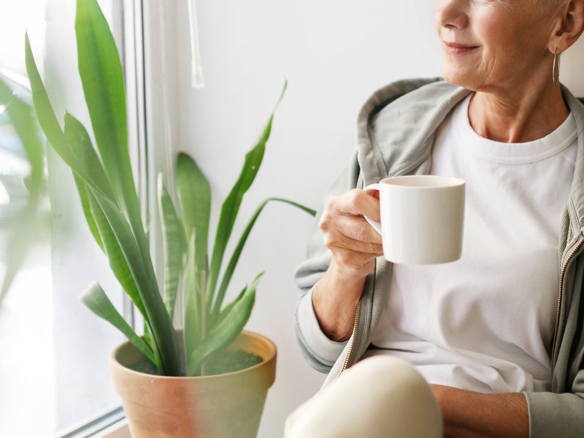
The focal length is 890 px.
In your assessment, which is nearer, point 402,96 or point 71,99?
point 71,99

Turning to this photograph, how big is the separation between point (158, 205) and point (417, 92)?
72 centimetres

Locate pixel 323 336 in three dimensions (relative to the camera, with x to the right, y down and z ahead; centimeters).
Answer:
(5, 20, 150)

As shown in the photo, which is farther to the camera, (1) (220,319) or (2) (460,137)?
(1) (220,319)

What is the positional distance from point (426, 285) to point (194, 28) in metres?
0.87

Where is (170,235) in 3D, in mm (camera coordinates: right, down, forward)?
(-249, 34, 1831)

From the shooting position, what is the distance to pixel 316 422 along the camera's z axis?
77 centimetres

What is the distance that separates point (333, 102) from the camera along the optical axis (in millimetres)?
1870

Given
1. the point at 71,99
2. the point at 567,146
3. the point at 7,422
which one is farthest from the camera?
the point at 7,422

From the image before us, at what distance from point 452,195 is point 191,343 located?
0.88 metres

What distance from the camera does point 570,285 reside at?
1371 mm

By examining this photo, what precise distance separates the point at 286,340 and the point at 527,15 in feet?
3.09

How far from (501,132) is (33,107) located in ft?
4.48

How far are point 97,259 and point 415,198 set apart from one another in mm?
1150

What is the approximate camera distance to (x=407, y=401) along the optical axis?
2.75 ft

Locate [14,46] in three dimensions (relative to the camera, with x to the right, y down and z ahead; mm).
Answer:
(-517, -321, 1656)

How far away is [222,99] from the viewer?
2.02 m

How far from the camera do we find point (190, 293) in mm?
1793

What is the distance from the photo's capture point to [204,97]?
2.05 meters

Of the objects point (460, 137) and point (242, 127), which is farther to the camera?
point (242, 127)

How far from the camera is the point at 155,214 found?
2.07 m

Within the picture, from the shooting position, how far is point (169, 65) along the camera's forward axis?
205 cm

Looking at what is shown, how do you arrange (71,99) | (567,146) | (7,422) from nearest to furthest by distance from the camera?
1. (71,99)
2. (567,146)
3. (7,422)
